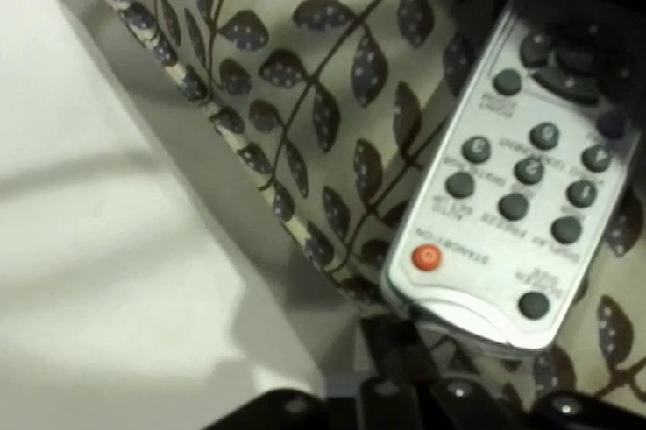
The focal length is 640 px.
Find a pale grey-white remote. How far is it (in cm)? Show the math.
Pixel: (510, 181)
Edges: (447, 131), (615, 207)
Size in the image = sqrt((615 - 447)**2 + (207 - 131)**2) = 184 px
True size ~ 4.6 cm
Distance = focal length * true size / size in the image = 640 * 4.6 / 184 = 16.0 cm
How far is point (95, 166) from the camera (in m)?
0.31
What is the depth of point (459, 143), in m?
0.17
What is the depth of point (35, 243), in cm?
29.8
